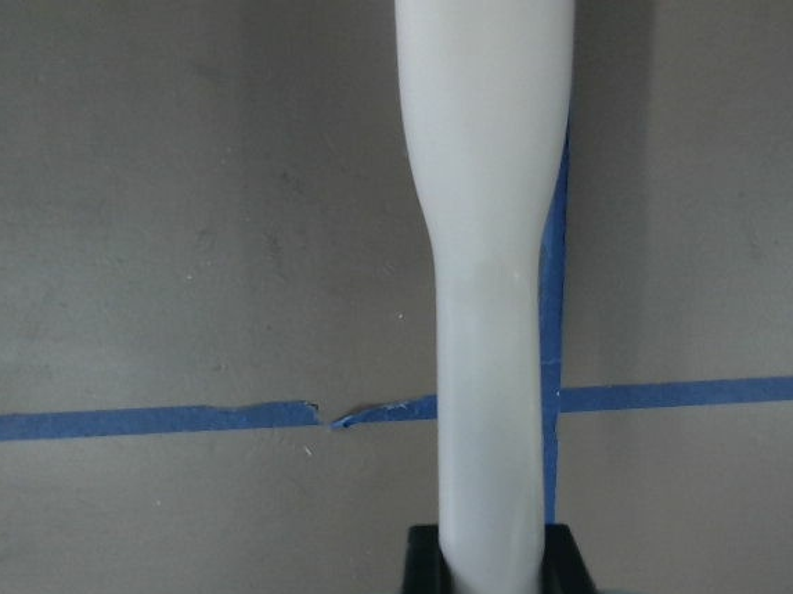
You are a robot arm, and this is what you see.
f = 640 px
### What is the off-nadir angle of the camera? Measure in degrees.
16 degrees

